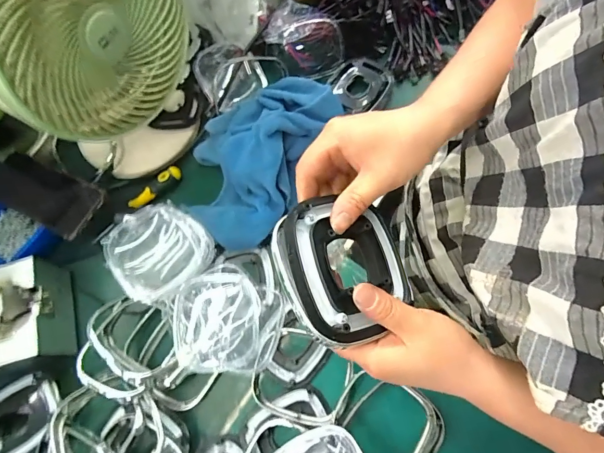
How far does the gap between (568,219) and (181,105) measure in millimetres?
557

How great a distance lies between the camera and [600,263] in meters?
0.190

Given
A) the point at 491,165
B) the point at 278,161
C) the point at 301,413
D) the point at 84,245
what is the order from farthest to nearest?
1. the point at 84,245
2. the point at 278,161
3. the point at 301,413
4. the point at 491,165

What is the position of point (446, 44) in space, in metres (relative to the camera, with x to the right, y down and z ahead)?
(0.255, -0.321, 0.664)

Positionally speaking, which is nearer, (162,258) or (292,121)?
(162,258)

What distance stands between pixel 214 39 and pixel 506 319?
618 millimetres

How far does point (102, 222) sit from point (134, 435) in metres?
0.306

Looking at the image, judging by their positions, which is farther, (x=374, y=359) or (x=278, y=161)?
(x=278, y=161)

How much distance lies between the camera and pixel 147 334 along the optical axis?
20.95 inches

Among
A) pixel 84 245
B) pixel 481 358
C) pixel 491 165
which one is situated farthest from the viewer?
pixel 84 245

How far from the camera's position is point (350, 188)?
0.290 meters

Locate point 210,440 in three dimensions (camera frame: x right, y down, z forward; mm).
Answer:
(-115, 273, 500)

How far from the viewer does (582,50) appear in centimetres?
19.7

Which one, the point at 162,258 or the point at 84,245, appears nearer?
the point at 162,258

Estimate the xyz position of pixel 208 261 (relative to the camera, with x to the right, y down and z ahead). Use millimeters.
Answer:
(-117, 44, 498)

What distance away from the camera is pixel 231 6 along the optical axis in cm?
61.0

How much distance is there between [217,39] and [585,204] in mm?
617

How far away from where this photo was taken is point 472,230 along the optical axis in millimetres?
319

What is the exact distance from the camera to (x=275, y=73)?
2.206 feet

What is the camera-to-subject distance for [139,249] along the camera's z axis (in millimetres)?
493

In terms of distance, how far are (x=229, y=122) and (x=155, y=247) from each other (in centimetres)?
21.6

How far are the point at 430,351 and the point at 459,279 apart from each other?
144mm

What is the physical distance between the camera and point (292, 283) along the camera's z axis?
297 mm
